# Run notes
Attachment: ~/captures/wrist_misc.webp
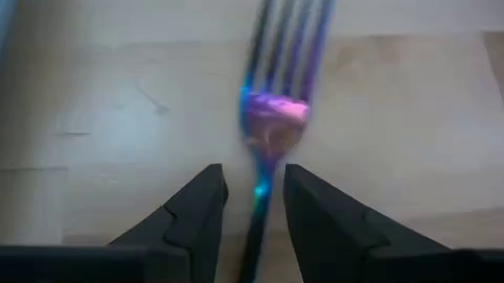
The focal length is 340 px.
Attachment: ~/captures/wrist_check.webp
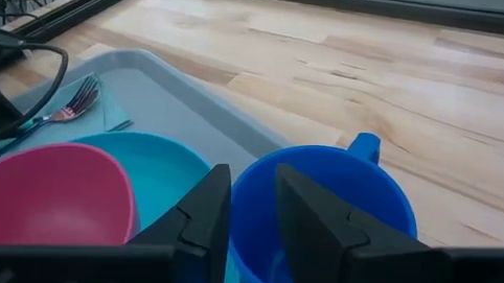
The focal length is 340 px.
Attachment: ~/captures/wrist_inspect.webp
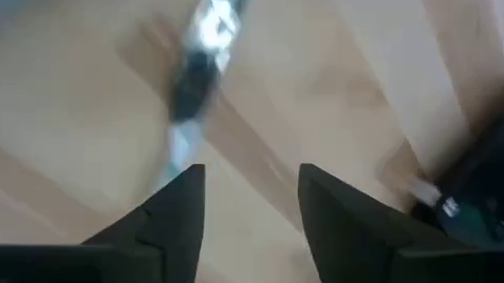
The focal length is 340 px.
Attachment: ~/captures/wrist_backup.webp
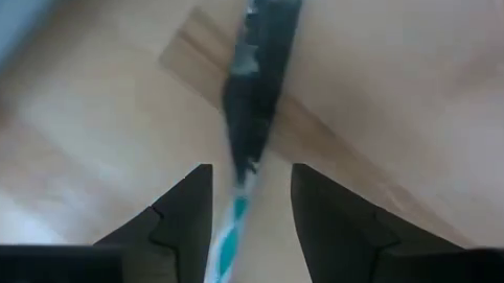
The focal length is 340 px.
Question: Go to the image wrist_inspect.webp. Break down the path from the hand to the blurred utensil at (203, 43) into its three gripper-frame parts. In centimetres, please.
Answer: left 1.7; up 3.6; forward 4.8

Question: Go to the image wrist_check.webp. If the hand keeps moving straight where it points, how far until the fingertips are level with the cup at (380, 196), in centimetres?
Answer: 5.2

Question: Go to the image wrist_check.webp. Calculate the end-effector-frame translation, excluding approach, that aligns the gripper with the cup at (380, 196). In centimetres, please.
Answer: right 7.1; down 4.2

